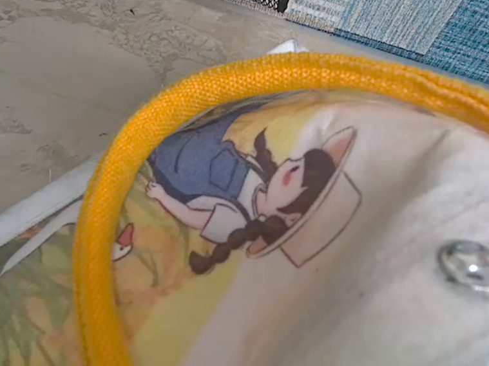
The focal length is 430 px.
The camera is 30 cm above the table.
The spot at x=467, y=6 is 6 cm above the table.
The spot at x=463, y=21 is 4 cm above the table.
